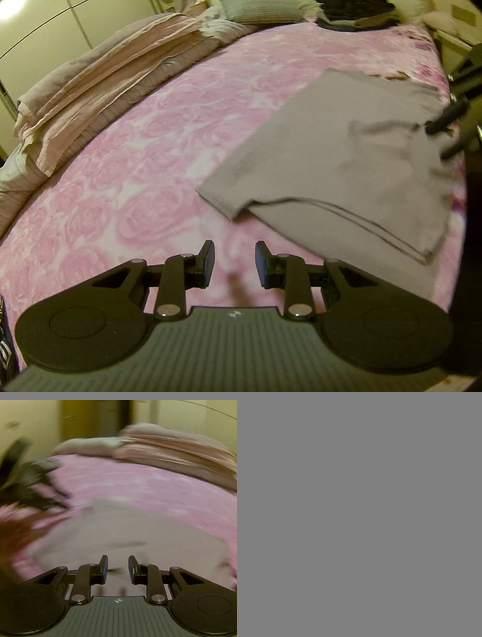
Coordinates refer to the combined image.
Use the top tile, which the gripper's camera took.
From the camera's point of view, is the folded t-shirt at (340, 157) more than 50 cm away? Yes or no?
No

How big is the depth gap between the spot at (103, 247) and the spot at (264, 278)?
The spot at (103, 247) is more remote from the camera than the spot at (264, 278) by 16.5 cm.

At what distance from the camera does the spot at (309, 305) appear?
The camera sees the spot at (309, 305) at a depth of 6.4 cm.

What's the camera depth reading for the spot at (401, 60)?
Measured from the camera, the spot at (401, 60) is 35.8 cm away.

Work out how far the spot at (309, 211) is from the camera's viewpoint.
Judging by eye, the spot at (309, 211) is 19.7 cm from the camera.

Work out how far the folded t-shirt at (340, 157) is from the spot at (103, 247).
From the folded t-shirt at (340, 157) to the spot at (103, 247) it is 31.5 cm.

Estimate the distance from the camera to the spot at (248, 75).
The camera is separated from the spot at (248, 75) by 48.3 cm.

